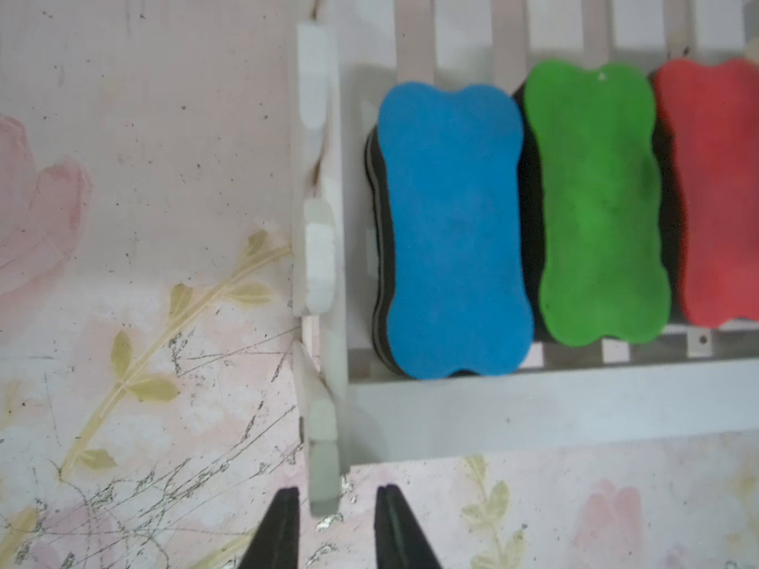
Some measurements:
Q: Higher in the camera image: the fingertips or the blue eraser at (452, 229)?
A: In the camera image, the blue eraser at (452, 229) appears higher than the fingertips.
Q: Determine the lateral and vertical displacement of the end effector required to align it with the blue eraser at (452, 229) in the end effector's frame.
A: It's 2.9 centimeters right and 6.1 centimeters up in the gripper's frame.
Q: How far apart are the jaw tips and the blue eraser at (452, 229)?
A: Something like 7.3 centimeters.
